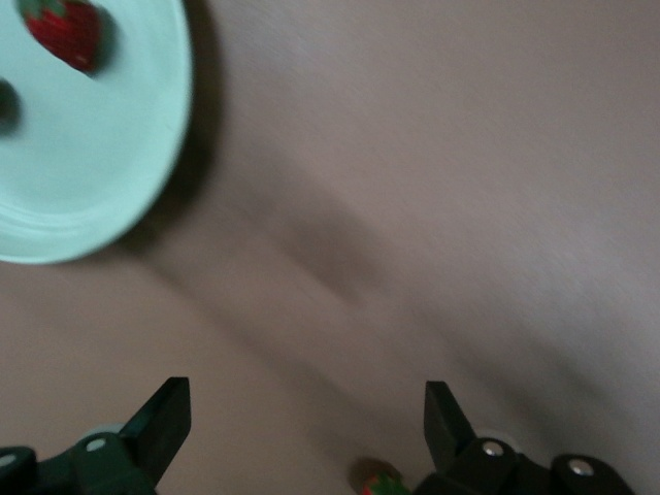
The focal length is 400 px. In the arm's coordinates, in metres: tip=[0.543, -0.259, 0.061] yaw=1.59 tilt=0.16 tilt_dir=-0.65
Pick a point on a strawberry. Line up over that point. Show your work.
Strawberry: pixel (65, 26)
Where the gripper would land: (326, 335)
Offset right in the image ≈ -0.112 m
Offset up in the image ≈ 0.159 m
Image right, in the arm's axes = (cos(yaw), sin(yaw)) = (cos(1.59), sin(1.59)) = (-0.019, 1.000)
Image up, in the arm's axes = (-sin(yaw), cos(yaw)) = (-1.000, -0.019)
Move = offset right × image right + offset up × image up = -0.112 × (-0.019, 1.000) + 0.159 × (-1.000, -0.019) = (-0.157, -0.115) m
Target = tip + move = (0.543, -0.259) + (-0.157, -0.115) = (0.386, -0.374) m
Distance to move = √((-0.157)² + (-0.115)²) = 0.195 m
Lined up before moving (within 0.02 m)? 0.195 ≥ 0.02, so no
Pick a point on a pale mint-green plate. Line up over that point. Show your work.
Pale mint-green plate: pixel (88, 157)
Where the gripper would land: (326, 335)
Offset right in the image ≈ -0.127 m
Offset up in the image ≈ 0.102 m
Image right, in the arm's axes = (cos(yaw), sin(yaw)) = (cos(1.59), sin(1.59)) = (-0.019, 1.000)
Image up, in the arm's axes = (-sin(yaw), cos(yaw)) = (-1.000, -0.019)
Move = offset right × image right + offset up × image up = -0.127 × (-0.019, 1.000) + 0.102 × (-1.000, -0.019) = (-0.100, -0.129) m
Target = tip + move = (0.543, -0.259) + (-0.100, -0.129) = (0.443, -0.388) m
Distance to move = √((-0.100)² + (-0.129)²) = 0.163 m
Lined up before moving (within 0.02 m)? 0.163 ≥ 0.02, so no
